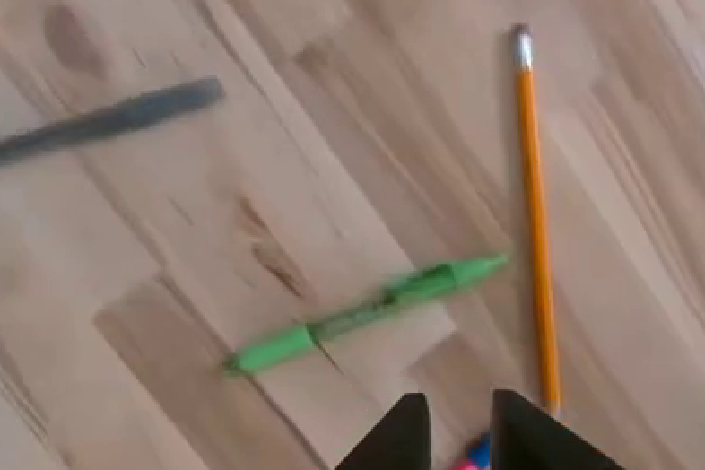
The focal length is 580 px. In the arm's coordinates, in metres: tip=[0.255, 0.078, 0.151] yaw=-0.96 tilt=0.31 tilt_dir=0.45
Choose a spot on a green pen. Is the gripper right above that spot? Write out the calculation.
Green pen: pixel (363, 316)
Going straight down, the gripper lands at: (403, 336)
Gap right in the image: about -0.019 m
Gap up in the image: about 0.010 m
Image right, in the arm's axes = (cos(yaw), sin(yaw)) = (cos(-0.96), sin(-0.96)) = (0.574, -0.819)
Image up, in the arm's axes = (-sin(yaw), cos(yaw)) = (0.819, 0.574)
Move = gap right * image right + gap up * image up = -0.019 * (0.574, -0.819) + 0.010 * (0.819, 0.574) = (-0.003, 0.021) m
New position = tip + move = (0.255, 0.078) + (-0.003, 0.021) = (0.252, 0.099) m
Length of the move = sqrt((-0.003)^2 + 0.021^2) = 0.021 m
Lined up (within 0.02 m)? 0.021 >= 0.02, so no
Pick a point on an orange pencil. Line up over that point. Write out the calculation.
Orange pencil: pixel (535, 216)
Going straight down, the gripper lands at: (403, 336)
Gap right in the image: about 0.062 m
Gap up in the image: about 0.057 m
Image right, in the arm's axes = (cos(yaw), sin(yaw)) = (cos(-0.96), sin(-0.96)) = (0.574, -0.819)
Image up, in the arm's axes = (-sin(yaw), cos(yaw)) = (0.819, 0.574)
Move = gap right * image right + gap up * image up = 0.062 * (0.574, -0.819) + 0.057 * (0.819, 0.574) = (0.082, -0.018) m
New position = tip + move = (0.255, 0.078) + (0.082, -0.018) = (0.337, 0.060) m
Length of the move = sqrt(0.082^2 + (-0.018)^2) = 0.084 m
Lined up already (within 0.02 m)? 0.084 >= 0.02, so no
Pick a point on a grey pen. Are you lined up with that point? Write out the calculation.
Grey pen: pixel (45, 139)
Going straight down, the gripper lands at: (403, 336)
Gap right in the image: about -0.158 m
Gap up in the image: about 0.087 m
Image right, in the arm's axes = (cos(yaw), sin(yaw)) = (cos(-0.96), sin(-0.96)) = (0.574, -0.819)
Image up, in the arm's axes = (-sin(yaw), cos(yaw)) = (0.819, 0.574)
Move = gap right * image right + gap up * image up = -0.158 * (0.574, -0.819) + 0.087 * (0.819, 0.574) = (-0.019, 0.179) m
New position = tip + move = (0.255, 0.078) + (-0.019, 0.179) = (0.236, 0.257) m
Length of the move = sqrt((-0.019)^2 + 0.179^2) = 0.180 m
Lined up (within 0.02 m)? 0.180 >= 0.02, so no
